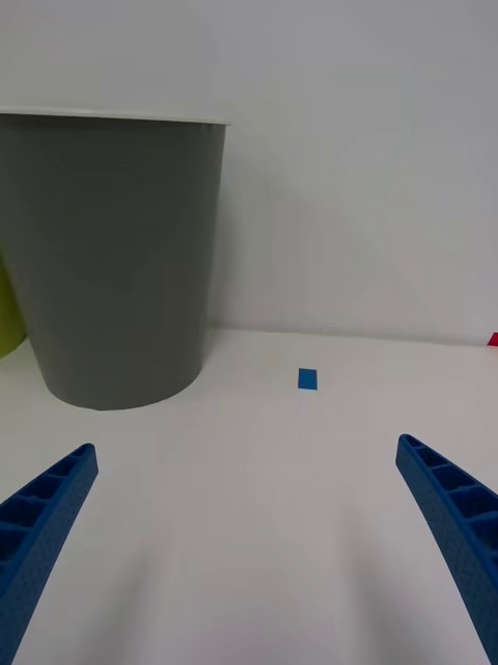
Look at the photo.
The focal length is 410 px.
Input: what is distance between point x=289, y=42 and the gray bin located at x=117, y=260
[millimetres]
Output: 265 mm.
Input: Estimate depth: the gray bin located at x=117, y=260. [millimetres]
Output: 291 mm.
Input: How much distance separates the camera from point x=289, y=42, in millimetres?
Output: 370 mm.
Input: What is the depth value of point x=310, y=629, in millimetres?
Output: 202 mm.
Input: how far away is point x=125, y=0 from point x=464, y=214
[millimetres]
Output: 389 mm.
Input: How much more remote from the camera is point x=317, y=176 than point x=363, y=414, in millimetres?
Output: 58 mm.
